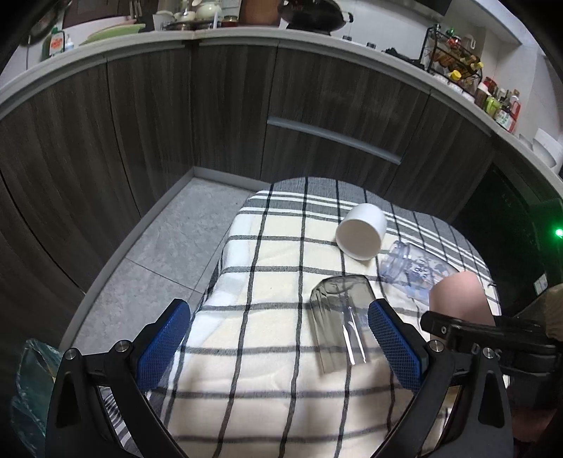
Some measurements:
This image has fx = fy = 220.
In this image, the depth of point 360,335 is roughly 22.9 cm.
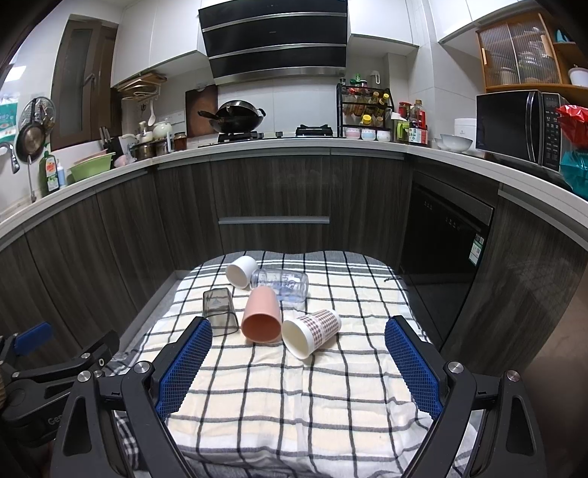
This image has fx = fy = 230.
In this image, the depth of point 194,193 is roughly 117.1 cm.
